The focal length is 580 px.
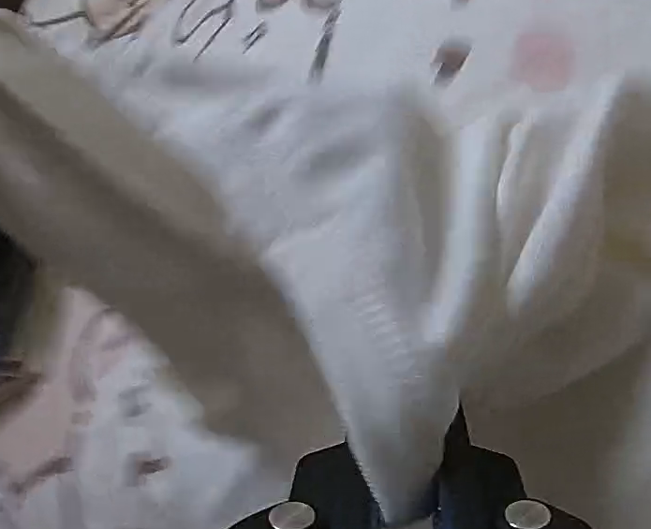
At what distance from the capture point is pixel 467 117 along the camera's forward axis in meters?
0.236

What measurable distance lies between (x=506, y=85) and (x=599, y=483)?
16.3 centimetres

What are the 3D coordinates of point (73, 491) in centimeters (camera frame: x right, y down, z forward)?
(-18.7, 16.2, 37.0)

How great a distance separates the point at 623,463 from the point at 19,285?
0.508 meters

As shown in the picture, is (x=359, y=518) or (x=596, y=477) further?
(x=596, y=477)

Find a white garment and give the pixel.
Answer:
(588, 270)

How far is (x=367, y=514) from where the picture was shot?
8.5 cm

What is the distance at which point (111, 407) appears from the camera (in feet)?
1.212

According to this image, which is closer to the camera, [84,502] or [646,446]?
[646,446]

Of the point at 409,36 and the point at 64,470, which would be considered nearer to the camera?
the point at 409,36

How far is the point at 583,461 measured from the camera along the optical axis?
149mm

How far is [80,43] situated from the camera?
0.838 metres

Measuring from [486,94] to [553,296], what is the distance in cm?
13.6

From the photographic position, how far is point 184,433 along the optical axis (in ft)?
0.989

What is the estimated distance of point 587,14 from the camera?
209 millimetres

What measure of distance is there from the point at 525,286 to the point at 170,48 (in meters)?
0.594

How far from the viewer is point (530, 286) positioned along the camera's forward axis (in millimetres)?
124

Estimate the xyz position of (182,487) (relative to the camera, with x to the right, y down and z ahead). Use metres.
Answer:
(-0.079, 0.117, 0.287)
